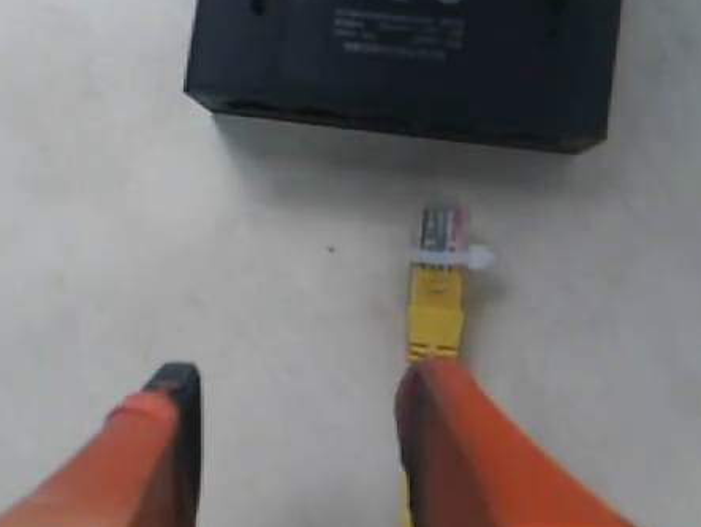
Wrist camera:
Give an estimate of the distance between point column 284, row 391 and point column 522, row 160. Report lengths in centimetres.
7.3
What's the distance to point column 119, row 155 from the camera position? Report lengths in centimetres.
17.8
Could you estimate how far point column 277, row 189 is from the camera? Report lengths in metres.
0.175
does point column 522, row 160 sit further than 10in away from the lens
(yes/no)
no
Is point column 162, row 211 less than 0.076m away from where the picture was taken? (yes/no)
no
